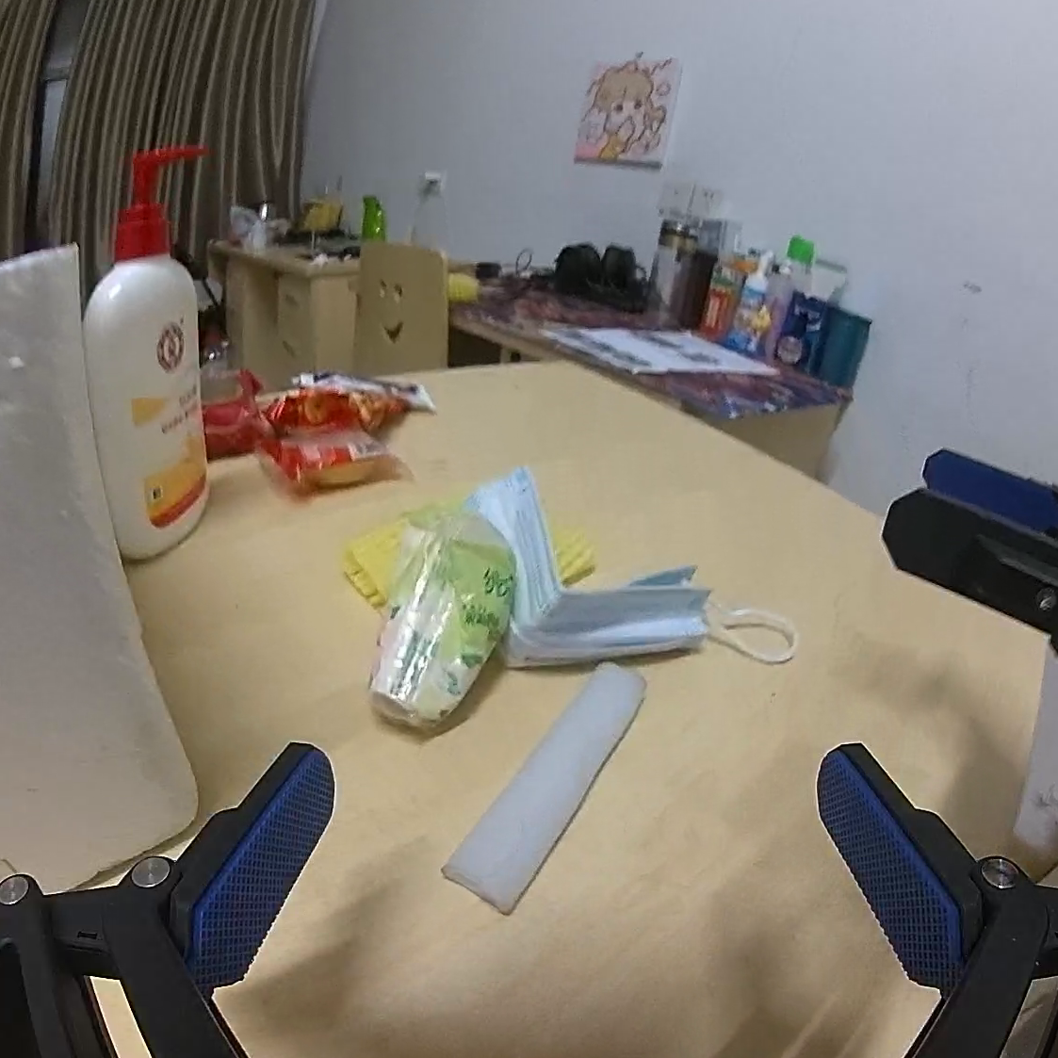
Prompt: Set the gripper width for the white tissue sheet located at (510, 843): how wide is it?
Response: 2.2 cm.

Prompt: depth from camera for the white tissue sheet located at (510, 843)
Response: 15.5 cm.

